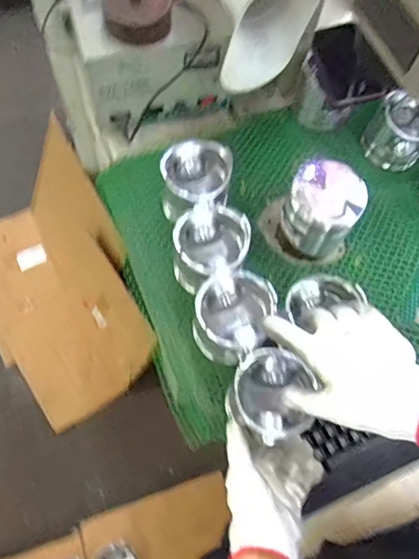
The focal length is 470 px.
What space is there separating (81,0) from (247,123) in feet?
0.986

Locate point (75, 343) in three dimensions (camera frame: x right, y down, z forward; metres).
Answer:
(-0.399, 0.192, 1.403)

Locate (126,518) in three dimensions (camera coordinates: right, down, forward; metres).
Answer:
(-0.198, 0.568, 1.126)

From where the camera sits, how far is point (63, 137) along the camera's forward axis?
1.272 m

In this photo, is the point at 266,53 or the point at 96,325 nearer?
the point at 266,53

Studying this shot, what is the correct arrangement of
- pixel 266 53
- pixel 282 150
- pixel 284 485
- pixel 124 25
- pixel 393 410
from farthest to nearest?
pixel 282 150 → pixel 266 53 → pixel 124 25 → pixel 284 485 → pixel 393 410

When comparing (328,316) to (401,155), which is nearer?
(328,316)

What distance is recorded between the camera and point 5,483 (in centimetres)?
125.3

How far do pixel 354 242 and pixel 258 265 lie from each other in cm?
14.1

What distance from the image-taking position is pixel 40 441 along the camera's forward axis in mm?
1288

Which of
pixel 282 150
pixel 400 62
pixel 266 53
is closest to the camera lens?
pixel 400 62

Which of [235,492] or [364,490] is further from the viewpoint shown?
[364,490]

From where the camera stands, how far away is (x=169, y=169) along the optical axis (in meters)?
0.645

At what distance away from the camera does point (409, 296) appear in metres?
0.646

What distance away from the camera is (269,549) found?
416mm

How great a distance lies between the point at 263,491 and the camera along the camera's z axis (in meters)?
0.455

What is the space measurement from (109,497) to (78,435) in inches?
7.15

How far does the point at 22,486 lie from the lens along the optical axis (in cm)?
126.0

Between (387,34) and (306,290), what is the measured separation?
296 mm

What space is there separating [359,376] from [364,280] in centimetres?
25.5

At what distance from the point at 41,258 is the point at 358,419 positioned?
4.103 feet

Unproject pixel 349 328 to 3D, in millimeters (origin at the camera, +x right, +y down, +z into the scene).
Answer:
(134, 47, 458)

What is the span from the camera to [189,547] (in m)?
1.138
